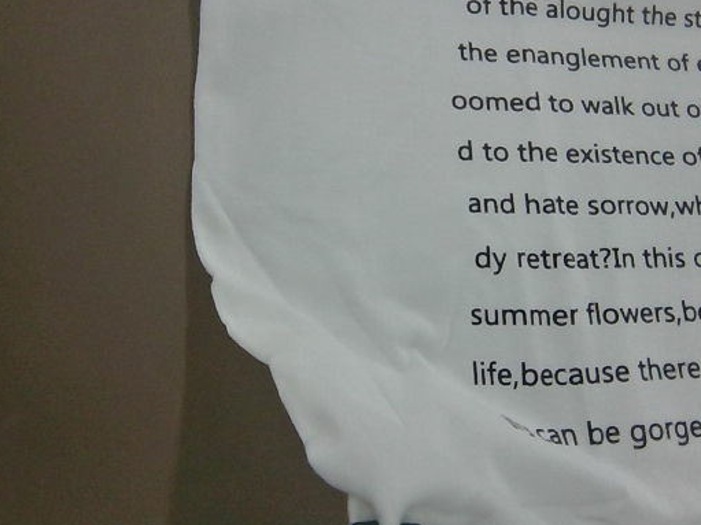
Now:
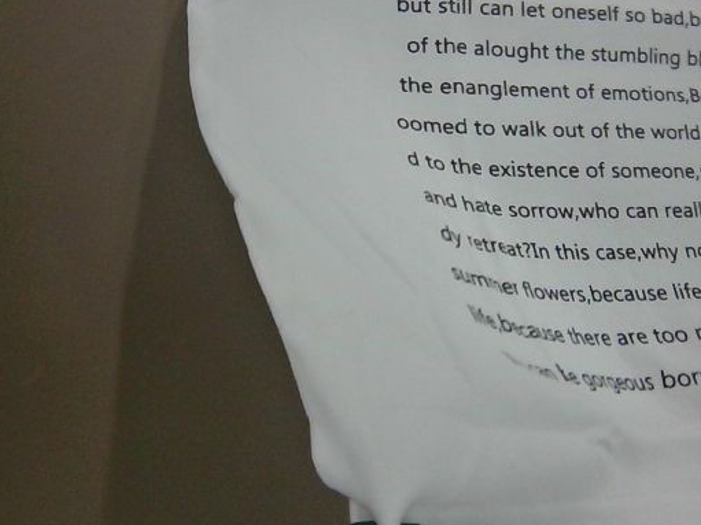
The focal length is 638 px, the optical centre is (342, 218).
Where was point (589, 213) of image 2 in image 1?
out of view
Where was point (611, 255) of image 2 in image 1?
out of view
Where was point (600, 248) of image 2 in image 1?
out of view
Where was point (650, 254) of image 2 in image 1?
out of view
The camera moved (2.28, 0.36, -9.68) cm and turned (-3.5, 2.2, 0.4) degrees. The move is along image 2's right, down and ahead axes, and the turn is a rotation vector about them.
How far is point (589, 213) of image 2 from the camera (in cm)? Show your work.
Same point in image 1: out of view, so can't triangulate
Estimated depth ≈ 29.0 cm
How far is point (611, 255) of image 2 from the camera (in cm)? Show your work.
Same point in image 1: out of view, so can't triangulate
Estimated depth ≈ 28.5 cm
